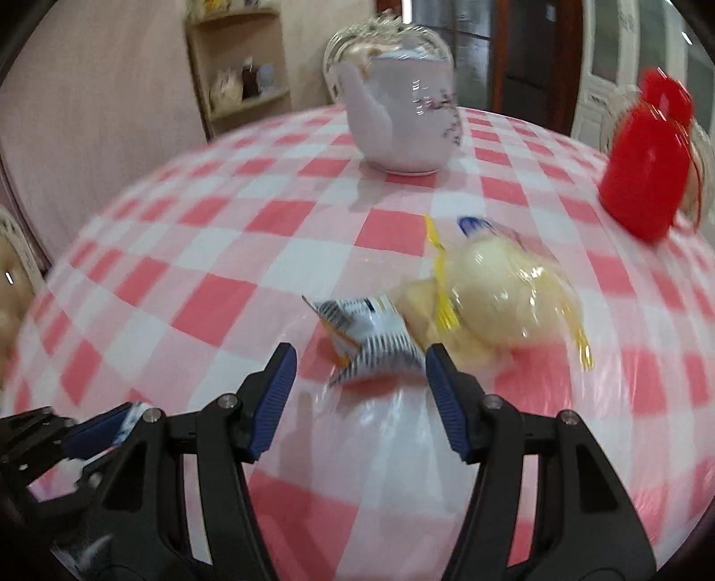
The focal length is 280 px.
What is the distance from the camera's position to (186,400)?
132mm

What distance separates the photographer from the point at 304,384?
0.14m

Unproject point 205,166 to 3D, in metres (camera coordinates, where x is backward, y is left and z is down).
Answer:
(-0.387, 0.265, -0.193)

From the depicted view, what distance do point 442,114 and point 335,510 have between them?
12.78 inches

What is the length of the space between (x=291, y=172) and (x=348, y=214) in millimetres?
130

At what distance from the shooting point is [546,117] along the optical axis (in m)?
1.49

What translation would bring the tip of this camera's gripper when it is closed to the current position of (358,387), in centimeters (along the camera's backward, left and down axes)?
(-1.1, 0.3, 2.1)

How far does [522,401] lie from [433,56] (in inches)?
12.55

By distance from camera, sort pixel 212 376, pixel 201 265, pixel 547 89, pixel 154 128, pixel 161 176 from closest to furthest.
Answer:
pixel 212 376 < pixel 201 265 < pixel 161 176 < pixel 154 128 < pixel 547 89

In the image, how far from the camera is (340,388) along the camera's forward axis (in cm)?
14.0

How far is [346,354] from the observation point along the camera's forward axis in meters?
0.13

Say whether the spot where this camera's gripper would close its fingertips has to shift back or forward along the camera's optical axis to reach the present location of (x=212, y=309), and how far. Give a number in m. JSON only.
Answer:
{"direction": "forward", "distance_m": 0.051}

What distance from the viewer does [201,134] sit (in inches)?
26.28

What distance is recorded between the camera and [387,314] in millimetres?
136

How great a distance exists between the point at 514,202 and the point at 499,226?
61 mm

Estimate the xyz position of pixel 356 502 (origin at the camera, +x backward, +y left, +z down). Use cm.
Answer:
(-9.7, 0.2, 10.4)

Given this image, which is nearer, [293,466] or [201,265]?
[293,466]

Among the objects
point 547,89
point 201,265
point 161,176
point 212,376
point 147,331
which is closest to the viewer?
point 212,376

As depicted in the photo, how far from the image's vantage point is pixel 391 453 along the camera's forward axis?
0.11m

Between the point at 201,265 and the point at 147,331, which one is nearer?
the point at 147,331

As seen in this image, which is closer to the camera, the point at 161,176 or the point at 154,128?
the point at 161,176

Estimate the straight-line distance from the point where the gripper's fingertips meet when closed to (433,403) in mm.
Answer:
47

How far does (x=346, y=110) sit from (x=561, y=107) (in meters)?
2.15

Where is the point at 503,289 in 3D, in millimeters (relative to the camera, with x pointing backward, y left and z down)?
(-111, -64, 5)

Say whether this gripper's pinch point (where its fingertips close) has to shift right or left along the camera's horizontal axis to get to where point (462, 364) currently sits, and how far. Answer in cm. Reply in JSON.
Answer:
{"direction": "right", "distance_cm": 5.0}

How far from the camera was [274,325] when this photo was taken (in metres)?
0.17

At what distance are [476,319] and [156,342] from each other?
210 millimetres
